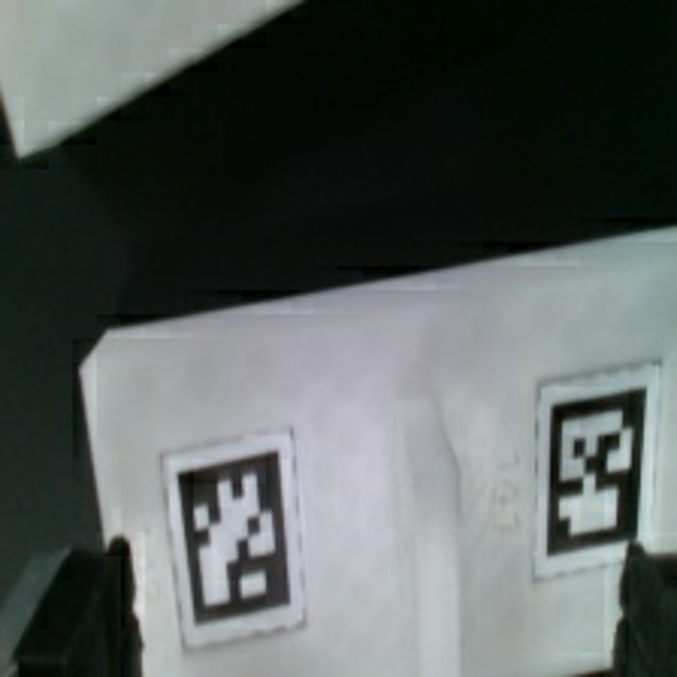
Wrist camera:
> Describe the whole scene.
A large white panel carrying two black-and-white marker tags fills the lower part of the view, against a very dark background. The corner of another pale object shows at the top left. Dark gripper fingers are visible at the lower left and right edges.
> Estimate depth: the white tagged panel near (394, 424). In inches, please. Reply in plain English.
The white tagged panel near (394, 424) has a depth from the camera of 3.7 inches.
> What's the 3D distance the white tagged panel near (394, 424) to the spot at (554, 68) in inches? Reply in plain English.
The real-world distance between the white tagged panel near (394, 424) and the spot at (554, 68) is approximately 2.0 inches.
> What's the distance from my viewpoint to the spot at (524, 155) in inches? Reply in plain English.
The image puts the spot at (524, 155) at a depth of 3.9 inches.
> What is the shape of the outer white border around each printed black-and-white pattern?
Rectangular
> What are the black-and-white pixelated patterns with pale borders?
Fiducial marker tags
> Check: the spot at (554, 68) nearer than 3 inches to camera? Write 1 for yes and 0 for no.
0
